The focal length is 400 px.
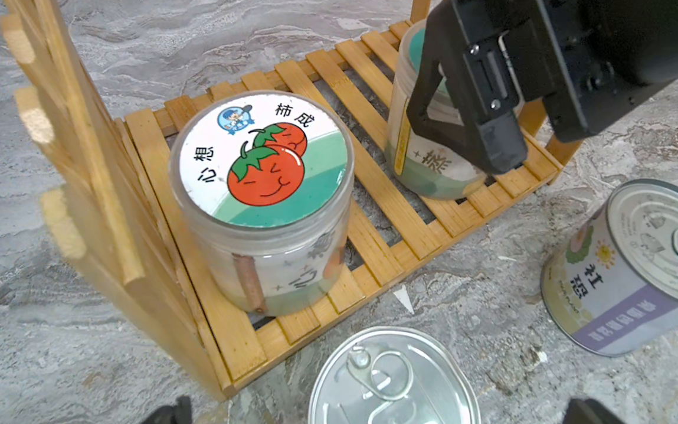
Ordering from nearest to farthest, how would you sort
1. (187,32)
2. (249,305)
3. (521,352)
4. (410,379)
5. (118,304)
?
(118,304)
(410,379)
(249,305)
(521,352)
(187,32)

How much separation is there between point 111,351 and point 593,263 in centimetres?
28.0

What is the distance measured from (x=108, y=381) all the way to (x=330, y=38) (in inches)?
12.68

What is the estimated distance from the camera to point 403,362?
186 mm

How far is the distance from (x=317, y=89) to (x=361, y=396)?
230 millimetres

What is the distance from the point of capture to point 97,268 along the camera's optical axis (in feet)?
0.33

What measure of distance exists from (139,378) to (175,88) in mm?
223

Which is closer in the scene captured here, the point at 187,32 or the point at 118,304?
the point at 118,304

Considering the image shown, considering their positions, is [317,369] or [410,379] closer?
[410,379]

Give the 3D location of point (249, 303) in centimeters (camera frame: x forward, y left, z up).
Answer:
(22.1, 4.6, -4.5)

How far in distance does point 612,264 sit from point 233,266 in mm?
194

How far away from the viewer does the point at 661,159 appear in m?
0.34

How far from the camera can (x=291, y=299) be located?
0.22m

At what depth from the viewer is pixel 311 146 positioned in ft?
0.61

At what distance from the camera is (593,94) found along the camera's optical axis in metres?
0.13

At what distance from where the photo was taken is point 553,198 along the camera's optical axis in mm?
309

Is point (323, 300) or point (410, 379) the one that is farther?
point (323, 300)

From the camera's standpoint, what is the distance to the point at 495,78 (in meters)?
0.15

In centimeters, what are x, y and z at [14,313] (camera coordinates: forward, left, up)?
(25.7, 18.9, -5.5)

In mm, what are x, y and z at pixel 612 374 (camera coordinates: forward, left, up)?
(241, -175, -96)

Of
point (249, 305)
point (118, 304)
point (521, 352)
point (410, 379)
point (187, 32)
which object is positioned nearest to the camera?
point (118, 304)

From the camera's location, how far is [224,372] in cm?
21.8

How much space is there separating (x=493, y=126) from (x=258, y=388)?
18.4cm
